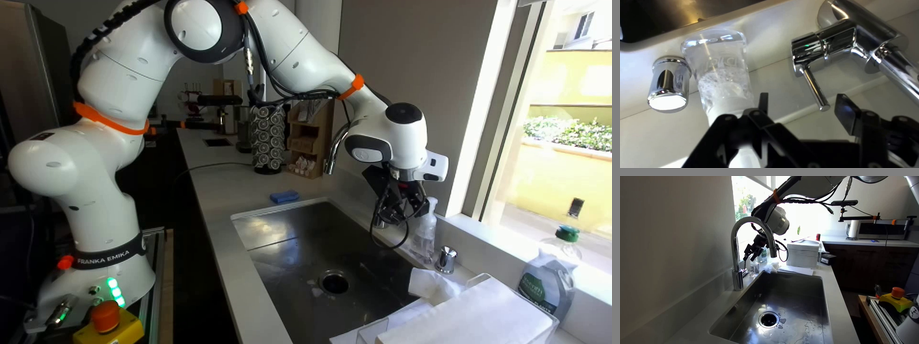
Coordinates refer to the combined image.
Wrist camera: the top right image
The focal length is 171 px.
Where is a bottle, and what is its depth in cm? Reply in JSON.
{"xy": [721, 70], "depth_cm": 18.3}
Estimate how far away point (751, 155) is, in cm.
13.2
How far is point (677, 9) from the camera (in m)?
0.291
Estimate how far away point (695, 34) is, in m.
0.211
